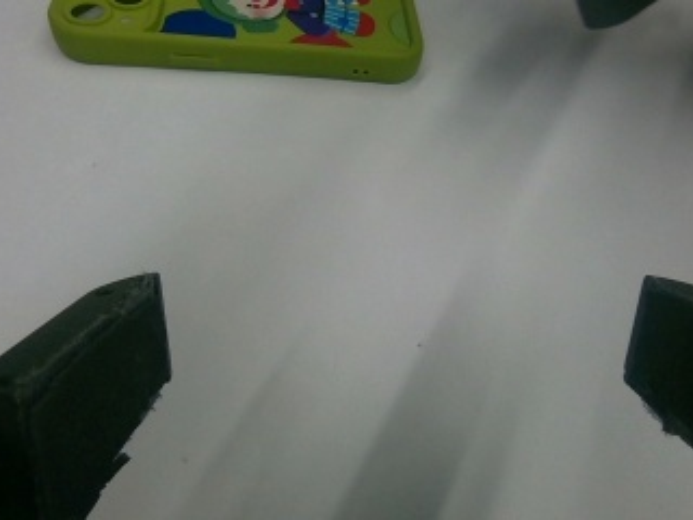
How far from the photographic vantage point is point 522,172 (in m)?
0.185

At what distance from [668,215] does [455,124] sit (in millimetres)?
92

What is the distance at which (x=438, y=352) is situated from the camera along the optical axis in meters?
0.140

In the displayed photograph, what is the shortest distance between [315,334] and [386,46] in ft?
0.426

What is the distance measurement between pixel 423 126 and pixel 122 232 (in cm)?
11.9

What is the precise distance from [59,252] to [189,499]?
0.081 meters

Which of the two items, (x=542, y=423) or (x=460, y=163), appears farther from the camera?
(x=460, y=163)

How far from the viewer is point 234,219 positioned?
15.4cm

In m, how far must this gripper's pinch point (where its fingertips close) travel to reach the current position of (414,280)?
0.041

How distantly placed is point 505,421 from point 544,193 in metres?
0.092

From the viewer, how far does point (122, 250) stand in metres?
0.143

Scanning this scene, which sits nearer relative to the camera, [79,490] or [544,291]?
[79,490]

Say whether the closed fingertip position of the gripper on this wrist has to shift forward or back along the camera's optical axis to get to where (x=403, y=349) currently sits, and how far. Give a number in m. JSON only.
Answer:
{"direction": "forward", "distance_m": 0.027}

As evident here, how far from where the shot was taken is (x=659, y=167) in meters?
0.199

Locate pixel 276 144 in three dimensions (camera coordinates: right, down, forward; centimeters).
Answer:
(-2.6, -4.3, 17.4)

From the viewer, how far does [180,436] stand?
0.118 meters

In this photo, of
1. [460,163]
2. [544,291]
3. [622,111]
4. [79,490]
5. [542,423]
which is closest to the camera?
[79,490]

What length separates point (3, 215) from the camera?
144mm

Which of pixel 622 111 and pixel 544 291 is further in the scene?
pixel 622 111

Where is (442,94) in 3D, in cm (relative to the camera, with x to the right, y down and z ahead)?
(4.2, -7.2, 20.3)

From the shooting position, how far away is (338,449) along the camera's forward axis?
0.400 ft

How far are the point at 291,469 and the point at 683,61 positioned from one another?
282 millimetres

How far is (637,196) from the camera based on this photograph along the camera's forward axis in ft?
0.616

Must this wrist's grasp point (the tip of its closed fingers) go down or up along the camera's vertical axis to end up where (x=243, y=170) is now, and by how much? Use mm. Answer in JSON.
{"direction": "up", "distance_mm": 38}

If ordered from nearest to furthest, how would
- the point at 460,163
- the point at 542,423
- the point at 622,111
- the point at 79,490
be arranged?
the point at 79,490
the point at 542,423
the point at 460,163
the point at 622,111

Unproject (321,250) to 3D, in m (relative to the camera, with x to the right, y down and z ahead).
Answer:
(-0.008, -0.003, 0.153)

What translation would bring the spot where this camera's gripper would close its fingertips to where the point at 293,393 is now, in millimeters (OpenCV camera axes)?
(-27, 30, 16)
